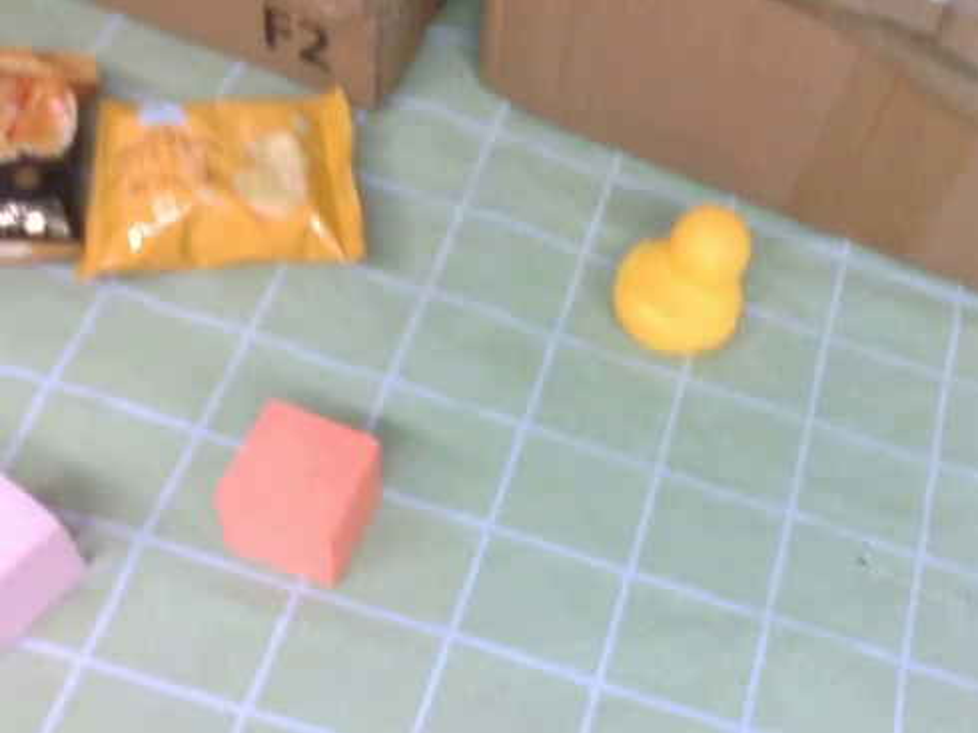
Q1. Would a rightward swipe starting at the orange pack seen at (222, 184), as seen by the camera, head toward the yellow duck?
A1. yes

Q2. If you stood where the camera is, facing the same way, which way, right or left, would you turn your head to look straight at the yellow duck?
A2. right

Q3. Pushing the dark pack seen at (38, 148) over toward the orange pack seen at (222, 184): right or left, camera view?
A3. right

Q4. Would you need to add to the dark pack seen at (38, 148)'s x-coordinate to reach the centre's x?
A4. yes

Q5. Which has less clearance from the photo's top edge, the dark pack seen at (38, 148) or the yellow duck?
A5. the dark pack

